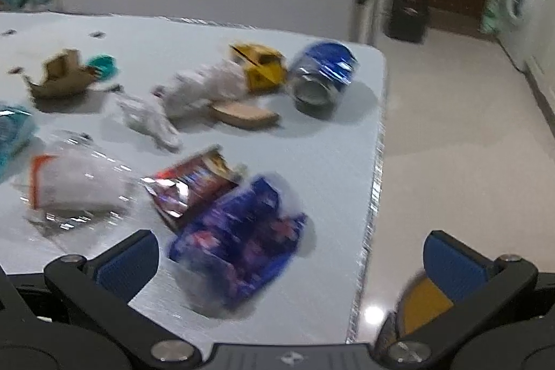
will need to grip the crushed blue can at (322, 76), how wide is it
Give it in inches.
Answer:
My estimate is 3.0 inches.
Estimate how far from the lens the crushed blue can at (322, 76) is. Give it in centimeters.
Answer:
47.7 centimeters.
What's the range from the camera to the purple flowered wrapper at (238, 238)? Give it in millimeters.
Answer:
314 millimeters from the camera.
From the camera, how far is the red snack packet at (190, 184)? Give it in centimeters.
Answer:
About 36.3 centimeters from the camera.
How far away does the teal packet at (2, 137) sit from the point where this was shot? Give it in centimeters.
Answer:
Approximately 38.6 centimeters.
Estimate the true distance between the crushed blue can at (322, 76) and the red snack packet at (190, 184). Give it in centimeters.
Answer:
That's roughly 20.8 centimeters.
